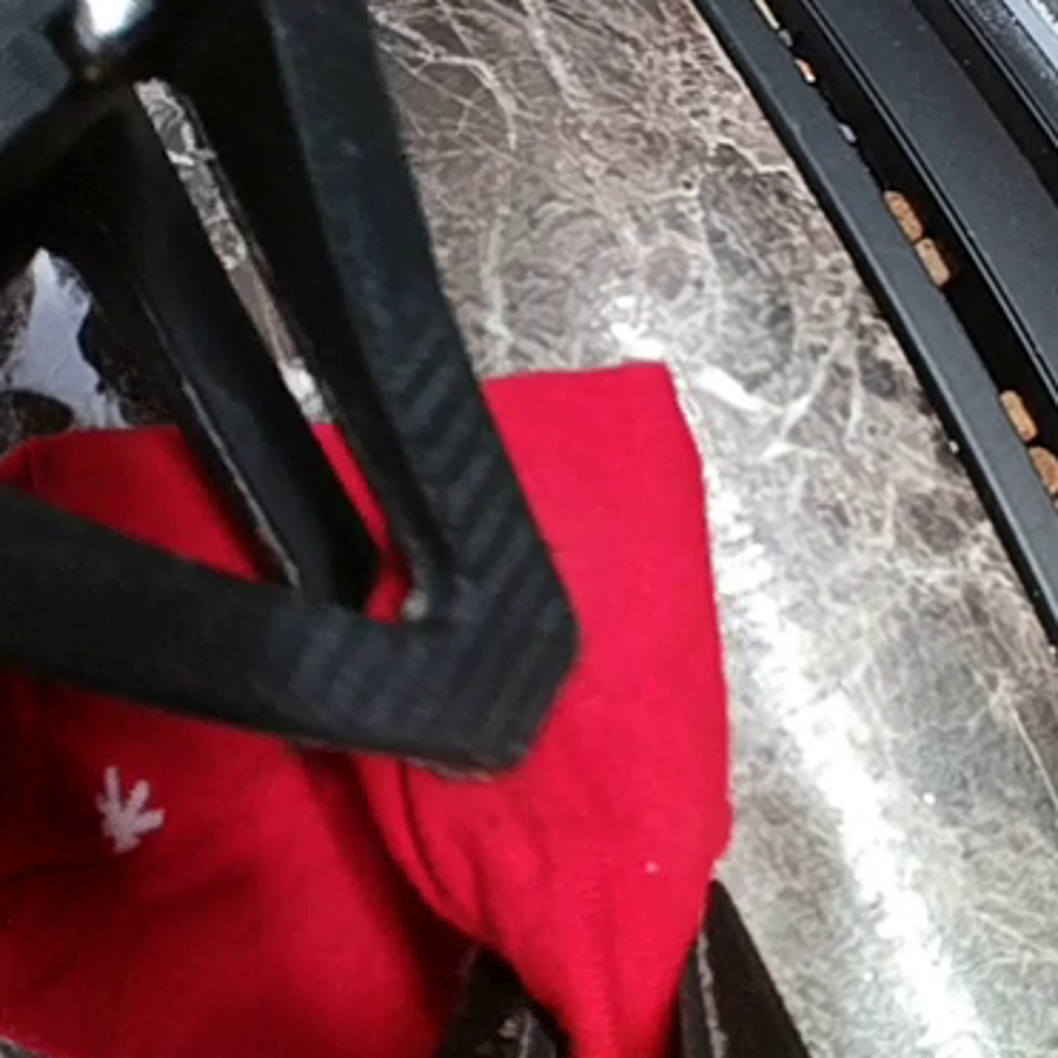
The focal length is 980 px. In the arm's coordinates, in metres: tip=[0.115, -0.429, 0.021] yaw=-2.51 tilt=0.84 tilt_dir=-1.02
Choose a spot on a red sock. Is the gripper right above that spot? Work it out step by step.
Red sock: pixel (152, 894)
Going straight down, the gripper lands at: (616, 916)
Error right in the picture ≈ -0.051 m
Error up in the picture ≈ 0.000 m
Picture right, in the arm's axes = (cos(yaw), sin(yaw)) = (cos(-2.51), sin(-2.51)) = (-0.807, -0.590)
Picture up, in the arm's axes = (-sin(yaw), cos(yaw)) = (0.590, -0.807)
Move = error right · picture right + error up · picture up = -0.051 · (-0.807, -0.590) + 0.000 · (0.590, -0.807) = (0.041, 0.030) m
Goal = tip + move = (0.115, -0.429) + (0.041, 0.030) = (0.156, -0.399) m
Length of the move = √(0.041² + 0.030²) = 0.051 m
Lined up (within 0.02 m)? 0.051 ≥ 0.02, so no
